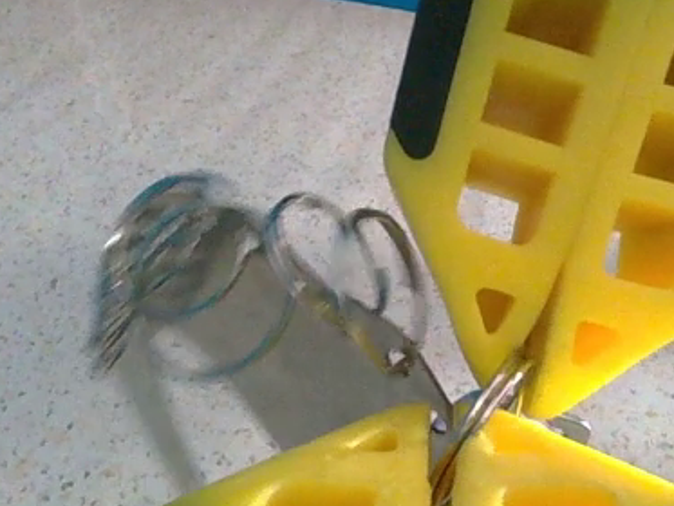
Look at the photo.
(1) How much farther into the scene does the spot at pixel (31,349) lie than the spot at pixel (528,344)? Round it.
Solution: roughly 0.27 m
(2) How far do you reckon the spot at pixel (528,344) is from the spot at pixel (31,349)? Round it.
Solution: roughly 0.32 m
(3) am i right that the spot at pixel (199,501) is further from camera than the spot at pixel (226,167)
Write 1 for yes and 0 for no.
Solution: 0
